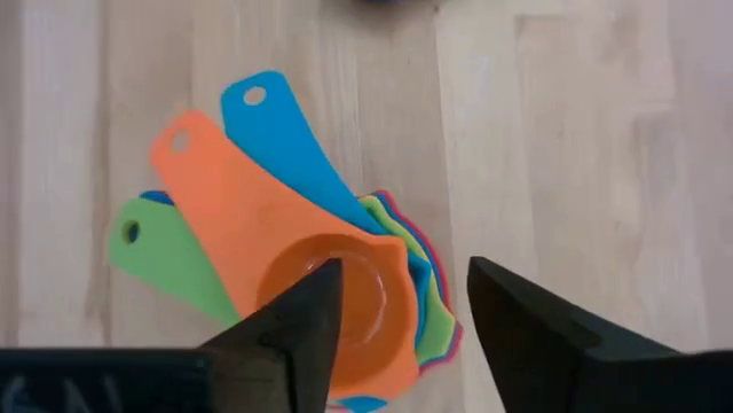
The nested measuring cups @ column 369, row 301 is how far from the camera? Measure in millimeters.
Around 136 mm
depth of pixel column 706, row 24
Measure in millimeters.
Around 217 mm
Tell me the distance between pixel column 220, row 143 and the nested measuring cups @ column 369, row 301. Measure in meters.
Around 0.082 m
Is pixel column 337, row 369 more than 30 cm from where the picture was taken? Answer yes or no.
No
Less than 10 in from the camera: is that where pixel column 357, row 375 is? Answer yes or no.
Yes
